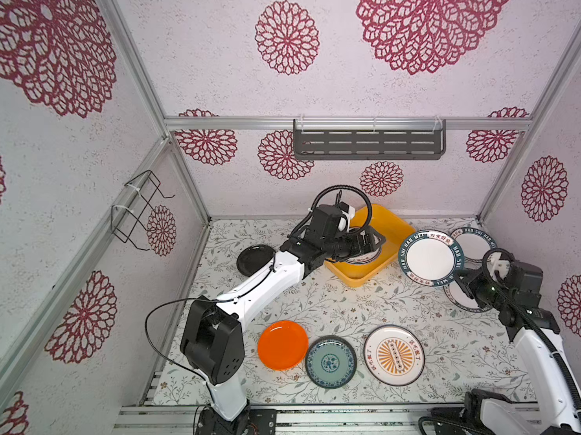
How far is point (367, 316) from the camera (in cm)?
95.8
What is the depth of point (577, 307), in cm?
81.5
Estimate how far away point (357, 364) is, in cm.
84.8
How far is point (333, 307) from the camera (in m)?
0.976
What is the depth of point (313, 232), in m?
0.648
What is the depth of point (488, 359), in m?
0.869
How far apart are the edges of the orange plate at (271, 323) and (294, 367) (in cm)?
15.6
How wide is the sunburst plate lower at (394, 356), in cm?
18.0
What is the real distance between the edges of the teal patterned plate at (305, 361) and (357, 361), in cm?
15.1
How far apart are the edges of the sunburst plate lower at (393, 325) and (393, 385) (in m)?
0.171
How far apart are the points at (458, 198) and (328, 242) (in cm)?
79.2
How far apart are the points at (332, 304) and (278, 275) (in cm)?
46.7
